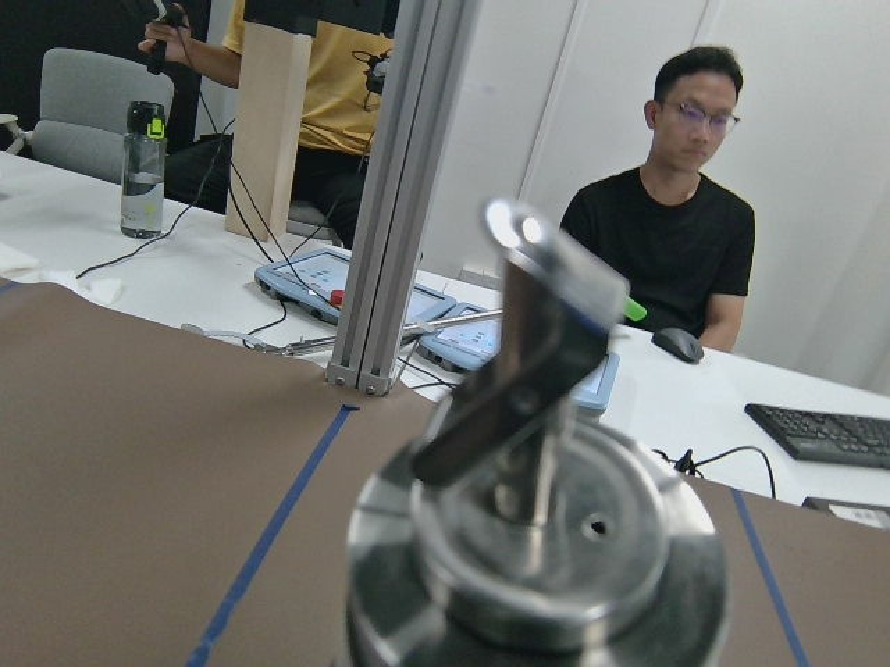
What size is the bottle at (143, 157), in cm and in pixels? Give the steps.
Actual size ≈ 24.0 cm
Edges: (139, 238), (147, 102)
Size in the image = √((147 - 139)² + (238 - 102)²) = 136 px
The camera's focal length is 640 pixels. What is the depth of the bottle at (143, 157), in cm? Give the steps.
Depth = focal length × actual size / size in the image = 640 × 24.0 / 136 = 112.9 cm
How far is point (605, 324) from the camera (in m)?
0.15
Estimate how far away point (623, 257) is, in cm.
155.5
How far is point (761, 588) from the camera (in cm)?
53.7
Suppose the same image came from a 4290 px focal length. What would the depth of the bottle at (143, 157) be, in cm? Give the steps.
Depth = focal length × actual size / size in the image = 4290 × 24.0 / 136 = 757.1 cm
